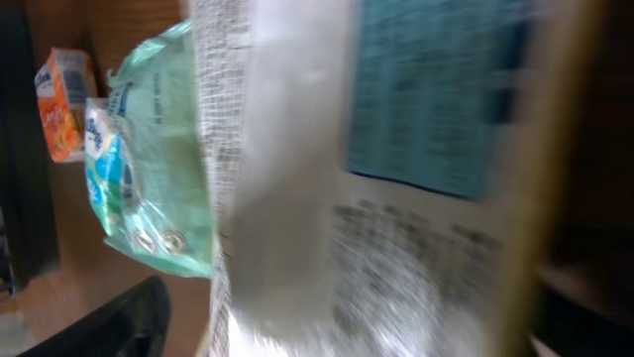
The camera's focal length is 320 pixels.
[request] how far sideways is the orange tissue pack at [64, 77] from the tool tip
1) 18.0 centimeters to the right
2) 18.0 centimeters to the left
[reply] 2
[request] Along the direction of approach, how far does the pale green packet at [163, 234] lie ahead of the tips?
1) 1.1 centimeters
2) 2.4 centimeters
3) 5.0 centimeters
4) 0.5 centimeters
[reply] 3
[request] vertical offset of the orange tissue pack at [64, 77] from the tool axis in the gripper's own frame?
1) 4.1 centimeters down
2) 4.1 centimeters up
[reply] 2
